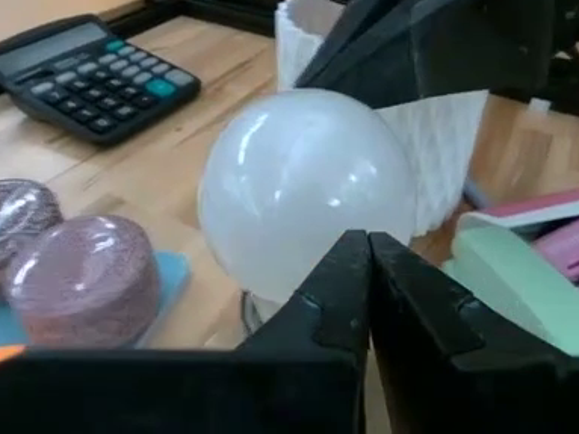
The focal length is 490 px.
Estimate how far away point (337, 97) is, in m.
0.13
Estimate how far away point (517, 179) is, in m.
0.34
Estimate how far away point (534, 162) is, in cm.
36.0
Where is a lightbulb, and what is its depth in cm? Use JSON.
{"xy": [309, 177], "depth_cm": 11.4}
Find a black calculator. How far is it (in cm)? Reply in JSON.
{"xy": [86, 83], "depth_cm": 39.6}
